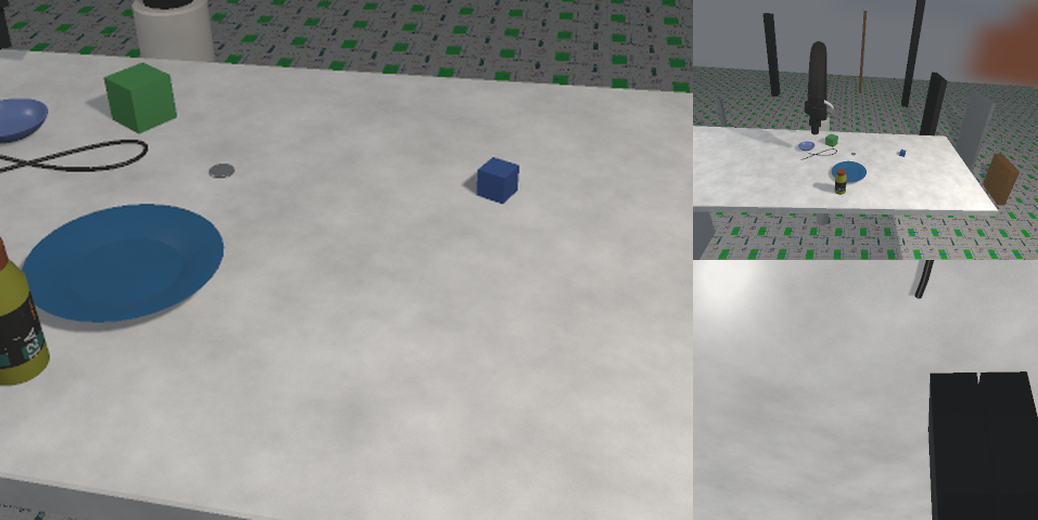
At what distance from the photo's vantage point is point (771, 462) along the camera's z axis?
40.9cm

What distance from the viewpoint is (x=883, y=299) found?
0.803 ft

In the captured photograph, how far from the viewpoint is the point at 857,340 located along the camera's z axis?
10.76 inches

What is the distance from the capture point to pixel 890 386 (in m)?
0.310

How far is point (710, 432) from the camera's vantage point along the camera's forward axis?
0.373m
